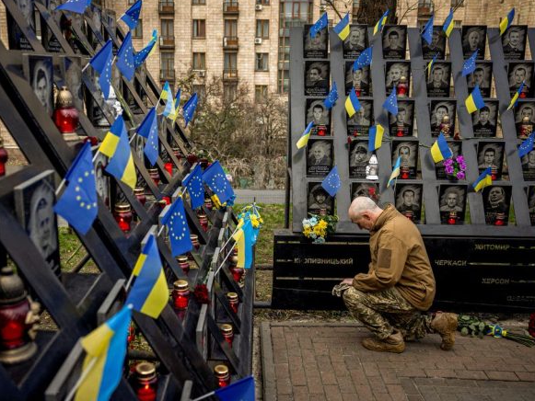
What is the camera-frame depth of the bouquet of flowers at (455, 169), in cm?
638.7
